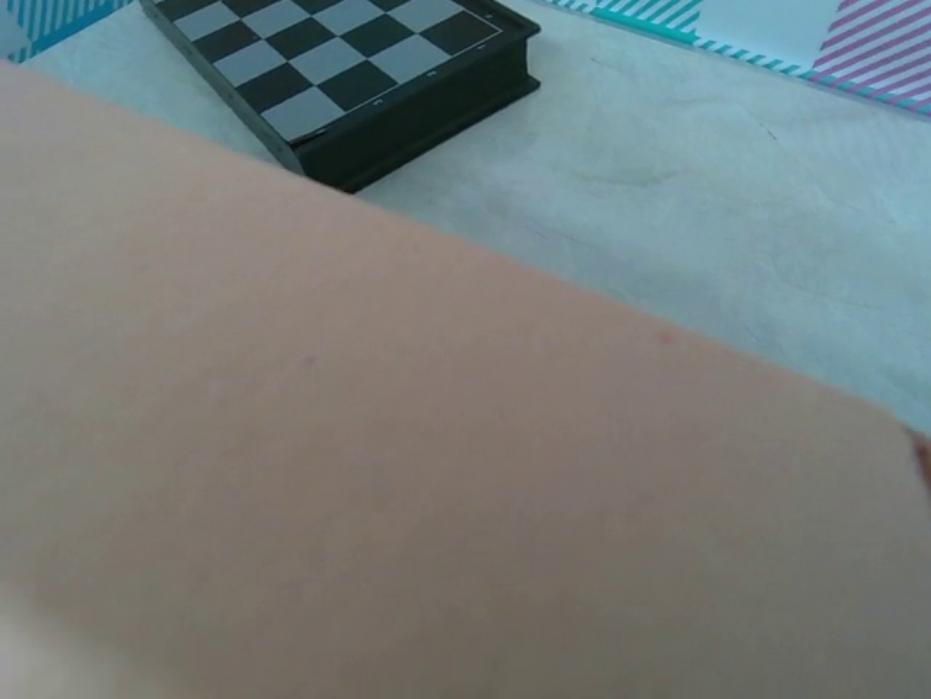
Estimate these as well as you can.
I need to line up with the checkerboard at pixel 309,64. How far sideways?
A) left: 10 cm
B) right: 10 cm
A
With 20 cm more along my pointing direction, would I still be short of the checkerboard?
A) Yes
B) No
A
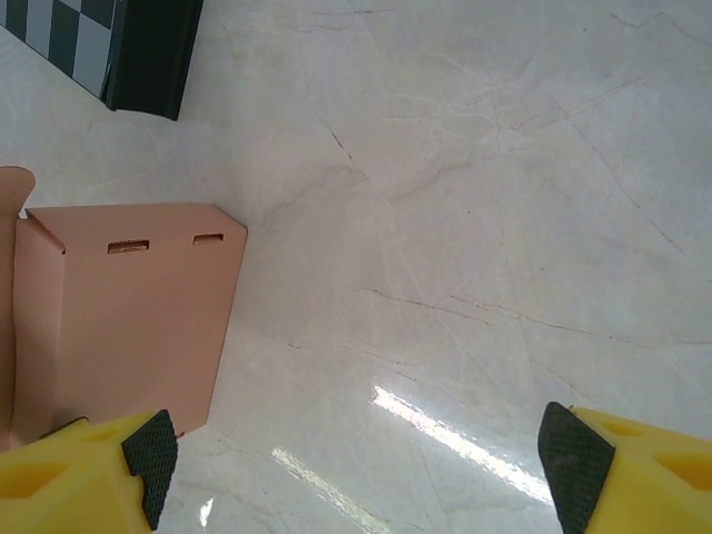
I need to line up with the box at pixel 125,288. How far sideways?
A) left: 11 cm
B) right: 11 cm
A
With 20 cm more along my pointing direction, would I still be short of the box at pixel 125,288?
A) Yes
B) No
B
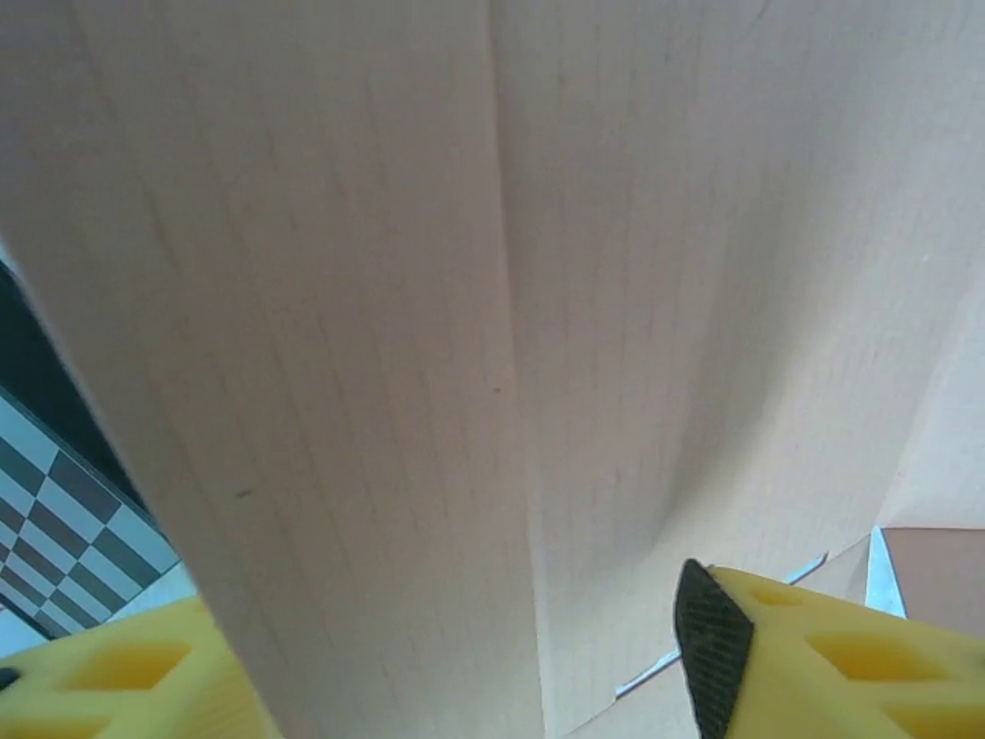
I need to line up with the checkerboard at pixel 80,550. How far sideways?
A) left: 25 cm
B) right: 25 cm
A
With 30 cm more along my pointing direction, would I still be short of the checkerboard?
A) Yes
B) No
B
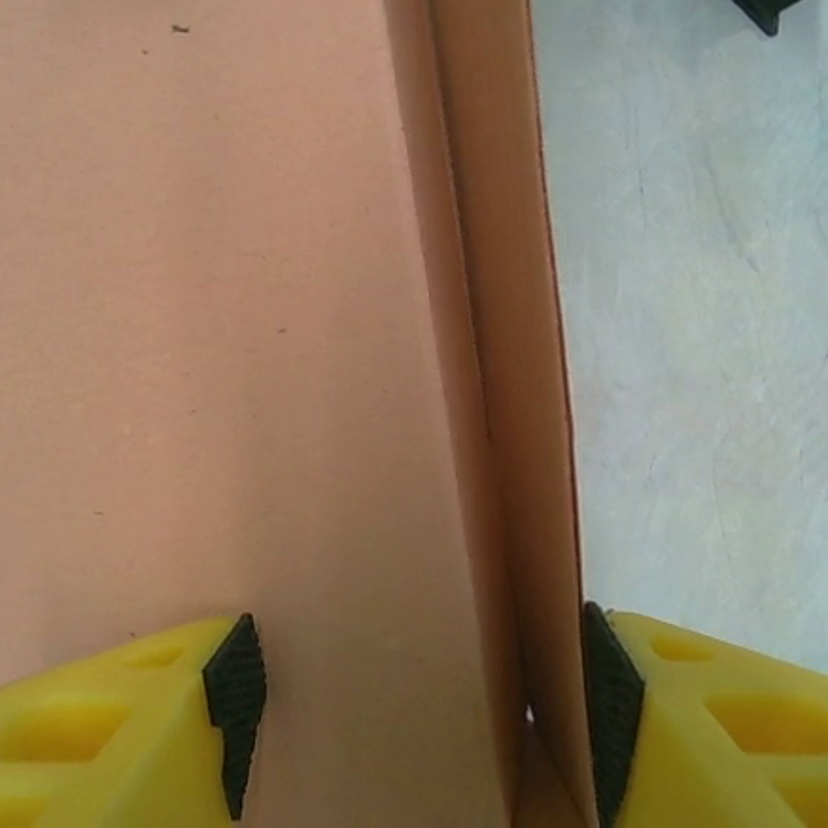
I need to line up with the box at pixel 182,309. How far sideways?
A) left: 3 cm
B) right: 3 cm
A
